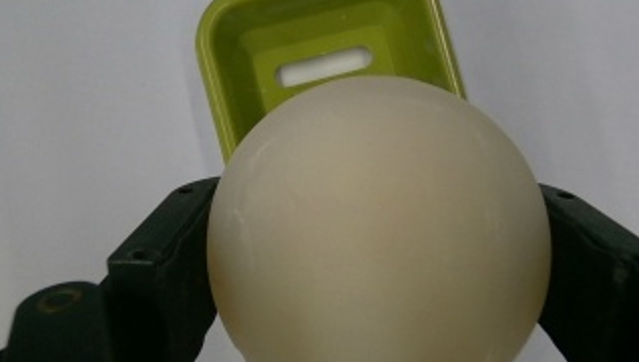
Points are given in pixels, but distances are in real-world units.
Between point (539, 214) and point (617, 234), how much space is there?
12 millimetres

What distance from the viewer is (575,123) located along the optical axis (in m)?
0.20

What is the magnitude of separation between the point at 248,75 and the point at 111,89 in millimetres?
66

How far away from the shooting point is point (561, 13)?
0.660 ft

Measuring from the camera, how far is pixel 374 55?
189 millimetres

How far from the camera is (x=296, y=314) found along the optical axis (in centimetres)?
7.5

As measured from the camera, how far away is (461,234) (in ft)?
0.24

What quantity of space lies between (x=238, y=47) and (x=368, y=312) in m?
0.14

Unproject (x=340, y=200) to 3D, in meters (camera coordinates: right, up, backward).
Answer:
(0.004, -0.003, -0.073)

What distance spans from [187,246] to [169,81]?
143 millimetres

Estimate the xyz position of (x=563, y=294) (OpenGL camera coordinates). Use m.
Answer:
(0.044, -0.021, -0.079)

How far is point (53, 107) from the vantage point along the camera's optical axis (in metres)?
0.20

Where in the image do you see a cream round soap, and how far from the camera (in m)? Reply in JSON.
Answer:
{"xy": [380, 242], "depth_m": 0.072}

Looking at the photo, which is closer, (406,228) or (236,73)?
(406,228)

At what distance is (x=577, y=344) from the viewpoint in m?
0.07

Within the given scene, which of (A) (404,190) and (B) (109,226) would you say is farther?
(B) (109,226)

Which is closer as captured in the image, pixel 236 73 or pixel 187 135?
pixel 236 73

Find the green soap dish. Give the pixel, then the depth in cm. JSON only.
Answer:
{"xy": [326, 31], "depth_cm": 18.5}

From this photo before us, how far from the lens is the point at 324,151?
2.91 inches
